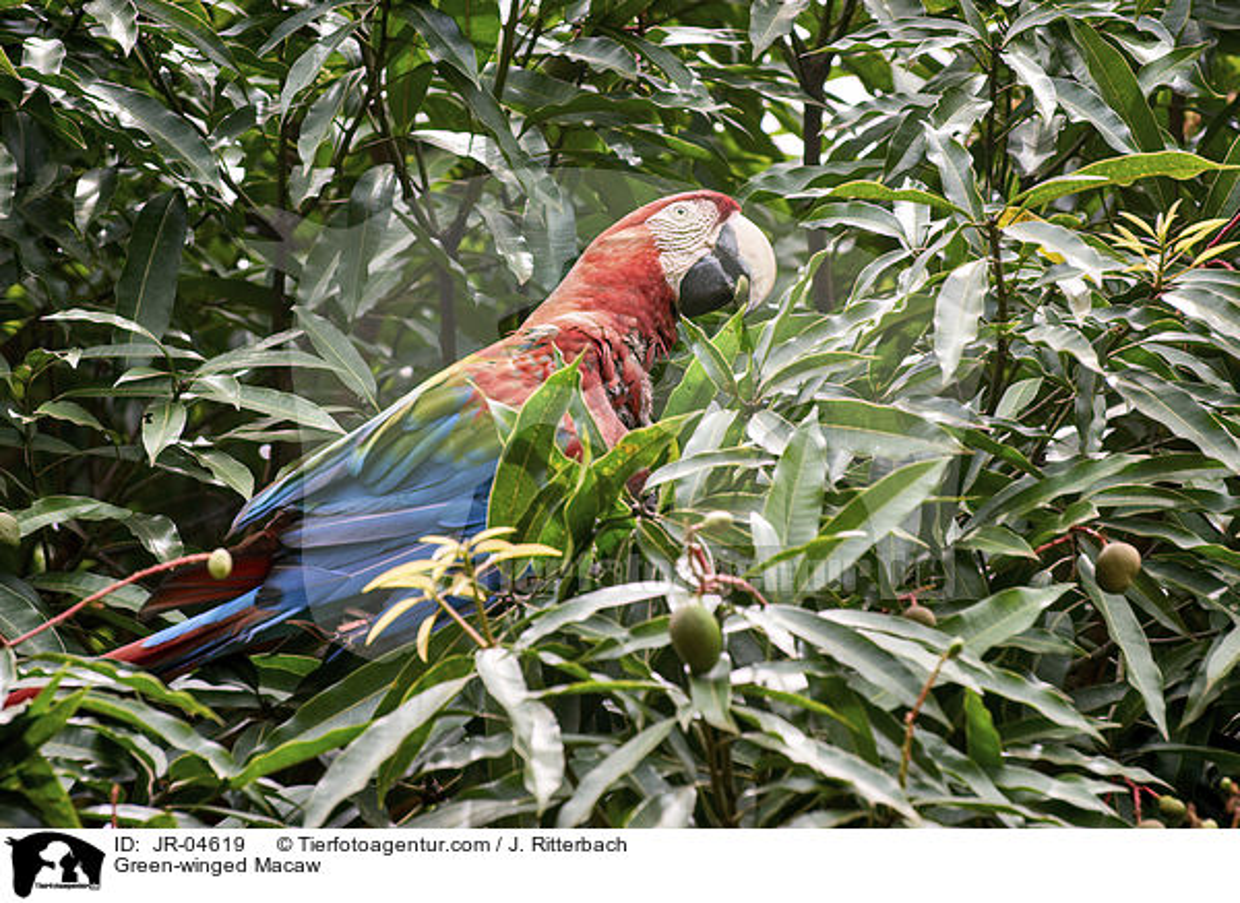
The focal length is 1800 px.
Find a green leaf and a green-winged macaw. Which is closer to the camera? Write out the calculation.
Green leaf: pixel (1123, 174), depth ≈ 147.6 cm
Green-winged macaw: pixel (461, 439), depth ≈ 170.9 cm
Depths: 147.6 < 170.9
Closer to the camera: green leaf
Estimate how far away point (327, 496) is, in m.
1.67
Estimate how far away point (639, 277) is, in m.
1.90
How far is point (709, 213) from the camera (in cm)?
192.4
